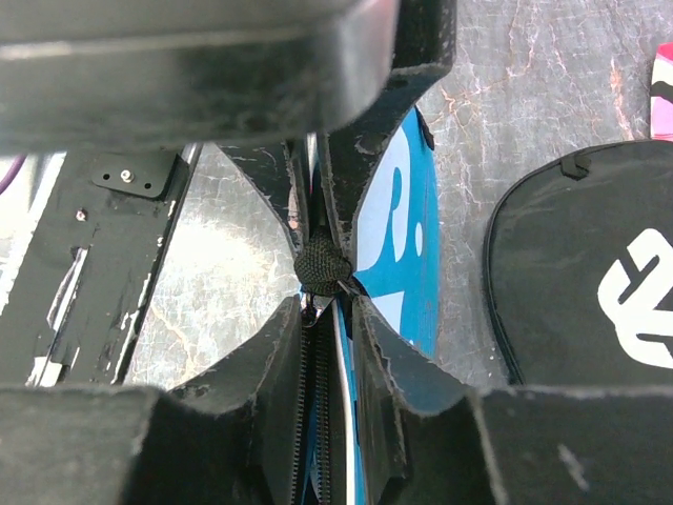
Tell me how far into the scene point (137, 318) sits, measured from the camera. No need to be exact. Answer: Approx. 0.38m
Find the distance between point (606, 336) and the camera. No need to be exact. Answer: Approx. 0.35m
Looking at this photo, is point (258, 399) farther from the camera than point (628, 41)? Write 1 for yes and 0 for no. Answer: 0
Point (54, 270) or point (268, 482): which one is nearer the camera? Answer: Point (268, 482)
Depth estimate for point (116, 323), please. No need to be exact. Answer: Approx. 0.38m
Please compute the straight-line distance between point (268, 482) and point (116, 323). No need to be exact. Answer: Approx. 0.36m
